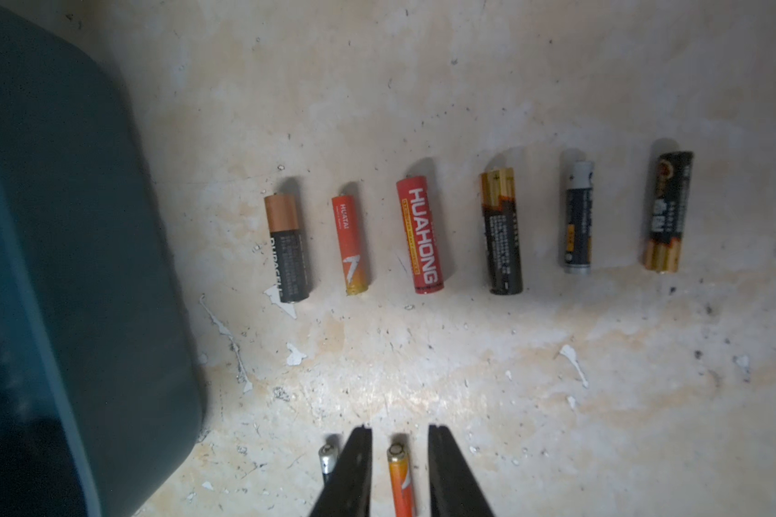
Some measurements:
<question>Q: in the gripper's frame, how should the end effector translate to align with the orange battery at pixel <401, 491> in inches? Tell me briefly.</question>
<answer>0.1 inches right and 2.9 inches down should do it.</answer>
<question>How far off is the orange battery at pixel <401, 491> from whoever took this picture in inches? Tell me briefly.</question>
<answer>About 6.1 inches.</answer>
